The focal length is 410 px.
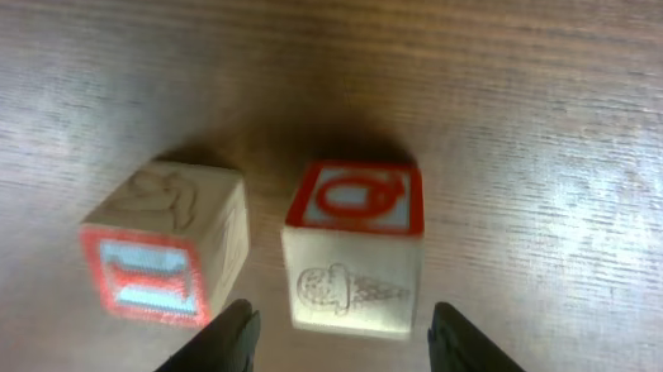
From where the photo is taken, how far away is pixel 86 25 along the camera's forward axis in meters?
0.101

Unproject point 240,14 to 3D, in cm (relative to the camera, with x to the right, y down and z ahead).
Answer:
(-2.1, -3.9, 9.3)

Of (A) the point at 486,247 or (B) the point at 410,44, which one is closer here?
(B) the point at 410,44

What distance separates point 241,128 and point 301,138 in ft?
0.053

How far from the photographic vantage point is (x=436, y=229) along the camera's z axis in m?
0.116

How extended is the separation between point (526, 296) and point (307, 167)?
77 mm

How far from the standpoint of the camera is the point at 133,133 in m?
0.115

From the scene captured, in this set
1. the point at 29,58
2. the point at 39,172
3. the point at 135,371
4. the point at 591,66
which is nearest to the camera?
the point at 591,66

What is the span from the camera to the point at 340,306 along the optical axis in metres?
0.095

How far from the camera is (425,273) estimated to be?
0.125 m

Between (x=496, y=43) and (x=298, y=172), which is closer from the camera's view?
(x=496, y=43)

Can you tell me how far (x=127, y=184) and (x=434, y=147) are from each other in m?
0.079

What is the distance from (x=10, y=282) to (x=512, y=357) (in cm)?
18.8

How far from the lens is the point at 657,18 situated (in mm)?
80

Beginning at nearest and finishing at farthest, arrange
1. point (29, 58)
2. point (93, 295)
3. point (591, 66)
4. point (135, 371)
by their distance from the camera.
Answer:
point (591, 66)
point (29, 58)
point (93, 295)
point (135, 371)

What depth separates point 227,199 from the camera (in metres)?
0.108

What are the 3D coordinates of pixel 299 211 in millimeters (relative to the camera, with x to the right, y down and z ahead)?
(-7, 6, 92)

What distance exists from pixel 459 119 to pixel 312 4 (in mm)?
43

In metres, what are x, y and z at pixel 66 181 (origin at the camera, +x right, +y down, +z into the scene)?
(-0.082, -0.001, 0.129)

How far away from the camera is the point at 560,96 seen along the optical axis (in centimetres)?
9.1

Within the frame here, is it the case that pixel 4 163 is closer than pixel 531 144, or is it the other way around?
pixel 531 144

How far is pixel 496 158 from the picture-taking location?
10.1 centimetres

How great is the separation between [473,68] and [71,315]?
0.174 m
